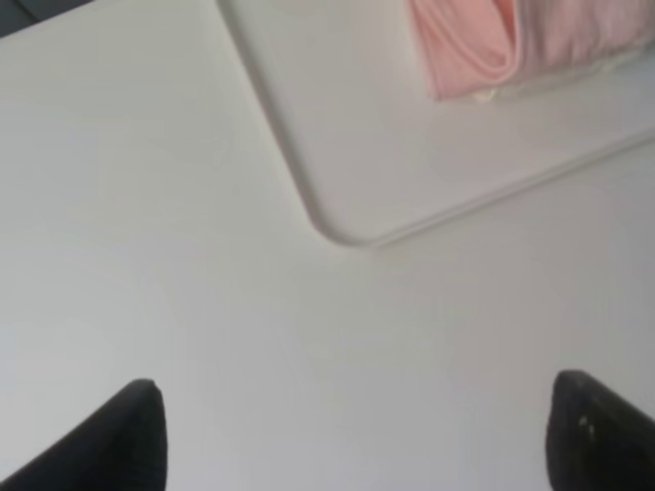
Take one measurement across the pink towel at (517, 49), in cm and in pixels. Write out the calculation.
Physical span ≈ 12.3 cm
Endpoints: (422, 49), (631, 49)
Span in the image = 631 - 422 = 209 px
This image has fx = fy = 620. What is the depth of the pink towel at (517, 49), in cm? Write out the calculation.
Depth = focal length · physical span / span in the image = 620 · 12.3 / 209 = 36.5 cm
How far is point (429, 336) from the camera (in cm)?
39.1
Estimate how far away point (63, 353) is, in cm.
39.4
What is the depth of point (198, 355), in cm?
39.3
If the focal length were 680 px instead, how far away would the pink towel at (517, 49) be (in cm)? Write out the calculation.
Depth = focal length · physical span / span in the image = 680 · 12.3 / 209 = 40.0 cm
